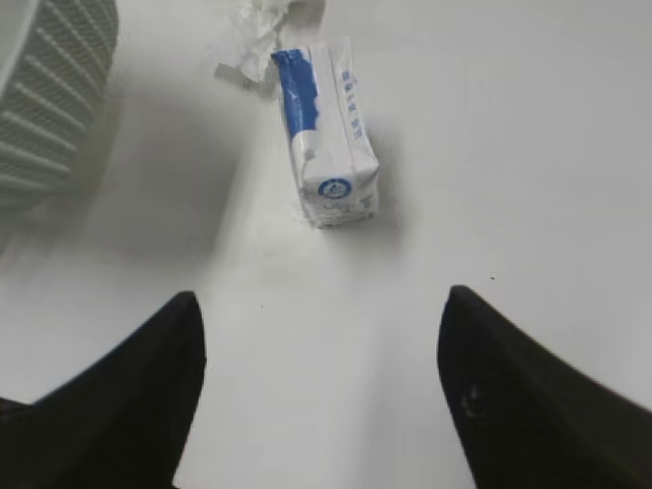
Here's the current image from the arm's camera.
Query: Taking depth into account, what's the distance between the milk @ (328, 133) and the point at (501, 87)? Report lengths in cm.
Result: 15.9
Query: The point at (220, 265) from the point at (151, 270), distance? Report lengths in cm.
Result: 4.2
Query: Where along the depth axis is the point at (220, 265), counting from the camera? Report lengths in cm.
Result: 30.1
Query: Of the two, the point at (106, 52) and the point at (151, 270), which is closest to the camera?
Result: point at (106, 52)
Query: Which sits in front relative to the camera, the milk @ (328, 133) or the point at (501, 87)?
Result: milk @ (328, 133)
